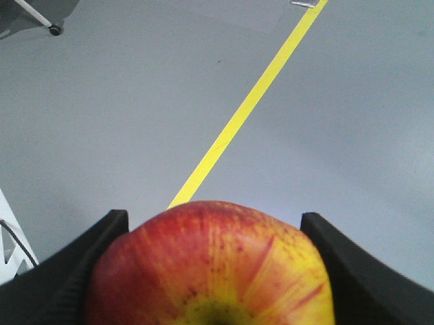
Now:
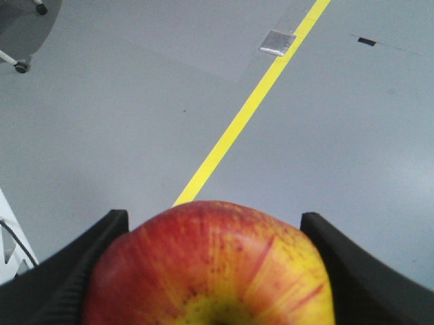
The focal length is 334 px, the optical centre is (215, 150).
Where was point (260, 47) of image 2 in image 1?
[291, 1]
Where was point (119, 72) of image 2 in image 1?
[152, 30]
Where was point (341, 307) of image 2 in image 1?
on the gripper
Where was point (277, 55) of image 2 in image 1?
[308, 7]
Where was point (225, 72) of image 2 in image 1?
[258, 25]
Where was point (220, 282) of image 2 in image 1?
moved
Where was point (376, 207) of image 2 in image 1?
[413, 133]
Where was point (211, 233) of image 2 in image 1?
moved
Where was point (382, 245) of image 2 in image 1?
[419, 165]
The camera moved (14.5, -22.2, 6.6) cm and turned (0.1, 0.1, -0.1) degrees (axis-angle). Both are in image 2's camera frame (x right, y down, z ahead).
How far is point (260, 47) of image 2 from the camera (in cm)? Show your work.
In image 1: (291, 1)
Lens distortion: small
With the camera's turn undone = (291, 1) rotated by (-0.1, -0.1, 0.1) degrees = (291, 2)
Parallax in y = 2 − 47 = -45 px
Pixels from centre = 2 − 150 = -148 px
Depth = (focal length × move down − pixels from centre × move ahead) / parallax = (334 × (-22.2) − (-148) × 6.6) / (-45) = (-7414.8 − (-976.8)) / (-45) = -6438 / (-45) = 143.1 cm
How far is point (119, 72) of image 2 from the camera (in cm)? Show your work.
In image 1: (152, 30)
Lens distortion: small
With the camera's turn undone = (152, 30) rotated by (-0.1, -0.1, 0.1) degrees = (152, 31)
Parallax in y = 31 − 72 = -41 px
Pixels from centre = 31 − 150 = -119 px
Depth = (focal length × move down − pixels from centre × move ahead) / parallax = (334 × (-22.2) − (-119) × 6.6) / (-41) = (-7414.8 − (-785.4)) / (-41) = -6629.4 / (-41) = 161.7 cm
